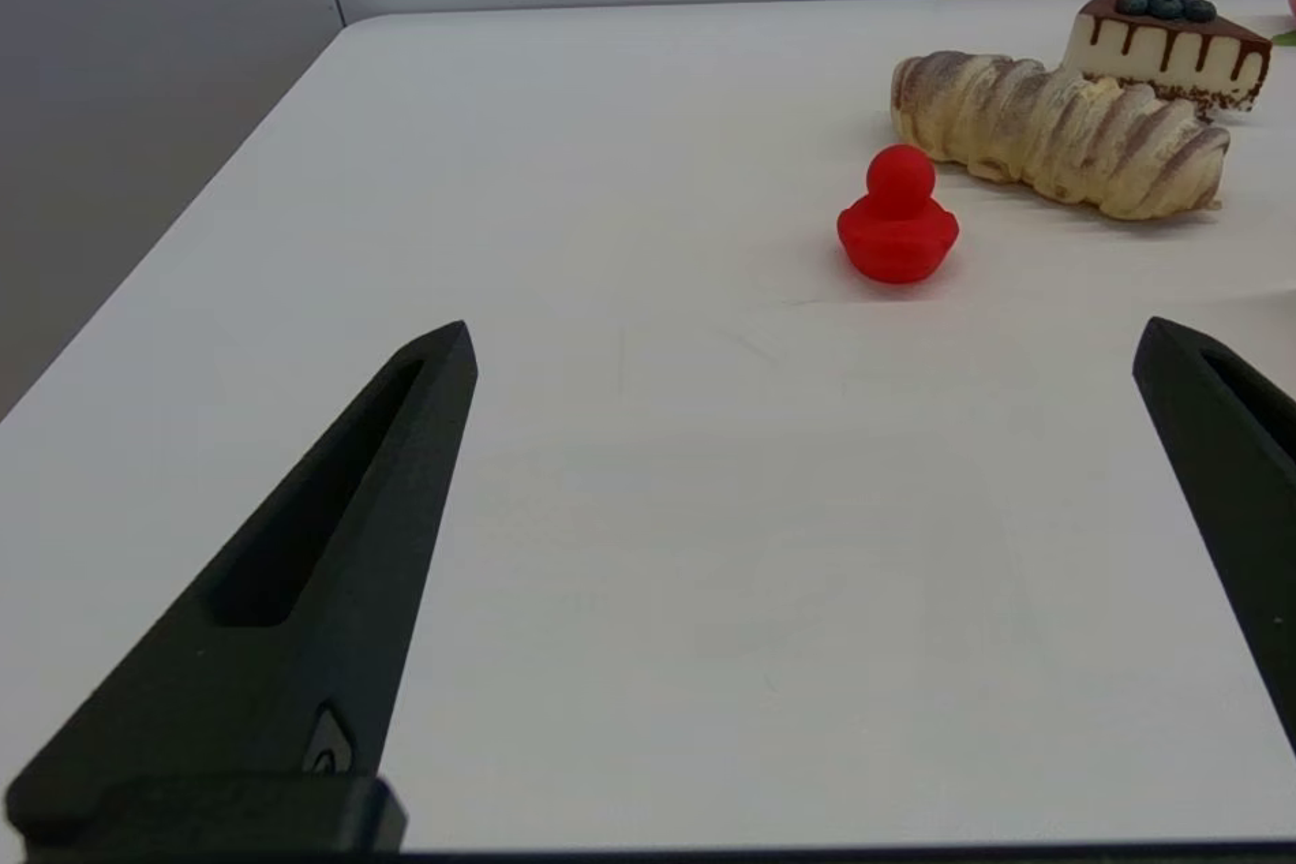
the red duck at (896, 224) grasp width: 38mm
